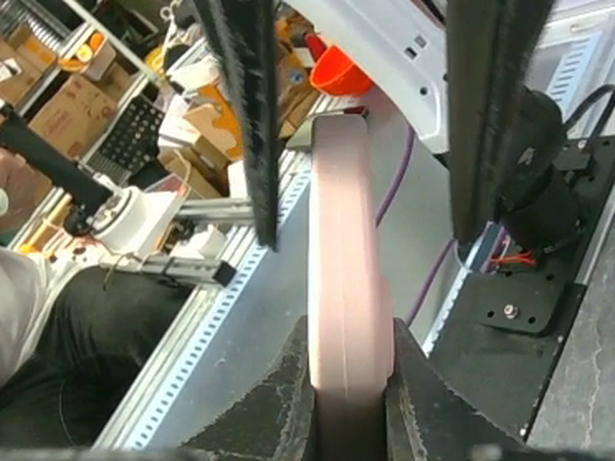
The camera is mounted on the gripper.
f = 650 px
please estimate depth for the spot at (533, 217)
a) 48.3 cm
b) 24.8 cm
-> a
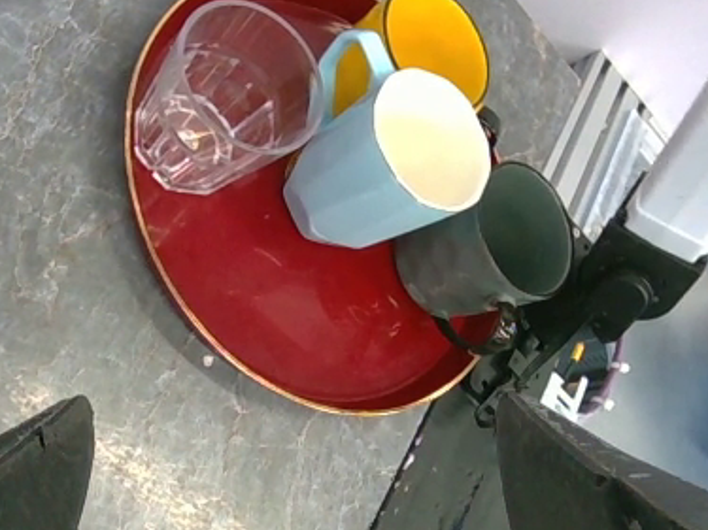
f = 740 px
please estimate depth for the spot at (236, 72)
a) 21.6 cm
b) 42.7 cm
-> b
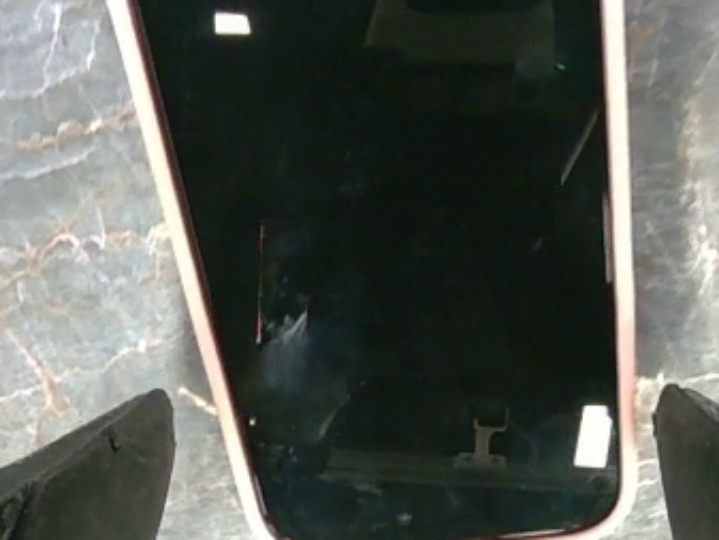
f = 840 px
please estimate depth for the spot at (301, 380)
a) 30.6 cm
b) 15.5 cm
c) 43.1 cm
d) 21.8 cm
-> b
